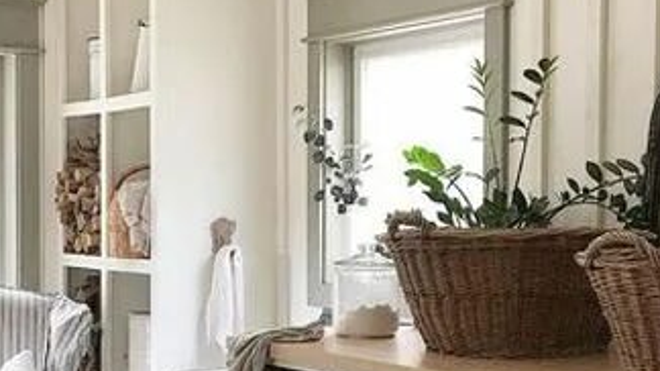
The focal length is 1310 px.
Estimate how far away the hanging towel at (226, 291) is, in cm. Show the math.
Edges: (224, 245), (224, 353)
True size ≈ 34.9 cm
Apparent size = 353 − 245 = 108 px
Distance = focal length × true size ÷ apparent size = 1310 × 34.9 ÷ 108 = 423.3 cm
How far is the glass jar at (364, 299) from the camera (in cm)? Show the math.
Edges: (369, 248), (369, 339)
True size ≈ 22.1 cm
Apparent size = 339 − 248 = 91 px
Distance = focal length × true size ÷ apparent size = 1310 × 22.1 ÷ 91 = 318.1 cm
